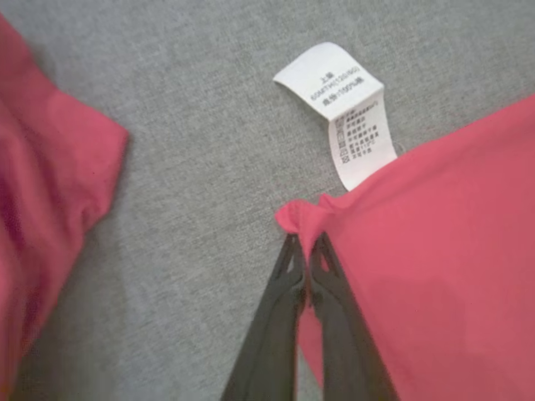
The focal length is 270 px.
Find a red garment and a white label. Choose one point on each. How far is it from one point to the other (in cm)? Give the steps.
Red garment: pixel (496, 235), depth ≈ 11.6 cm
White label: pixel (325, 76), depth ≈ 10.0 cm
Difference in the image plane ≈ 9.6 cm
Depth difference = 11.6 − 10.0 = 1.6 cm
Straight-line distance = √(difference in the image plane² + depth difference²) = √(9.6² + 1.6²) = 9.7 cm
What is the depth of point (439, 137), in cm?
11.2
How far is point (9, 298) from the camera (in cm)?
6.6
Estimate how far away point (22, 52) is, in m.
0.086
